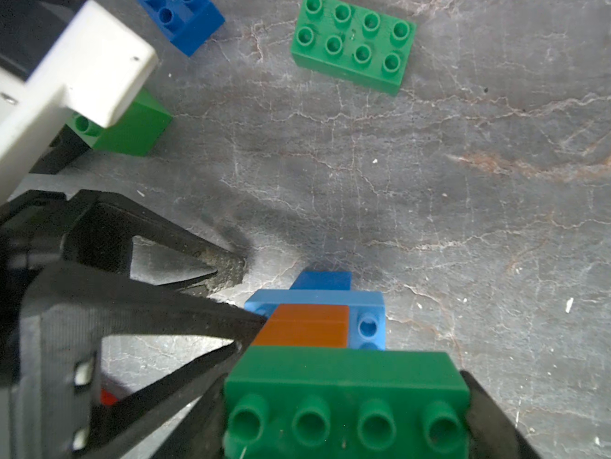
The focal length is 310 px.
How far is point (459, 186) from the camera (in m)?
0.189
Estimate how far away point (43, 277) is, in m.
0.084
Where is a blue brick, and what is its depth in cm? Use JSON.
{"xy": [175, 1], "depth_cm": 17.2}
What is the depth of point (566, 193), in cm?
18.7
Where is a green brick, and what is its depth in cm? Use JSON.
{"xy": [347, 44], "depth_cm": 16.9}
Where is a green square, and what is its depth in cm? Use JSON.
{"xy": [129, 138], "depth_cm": 17.5}
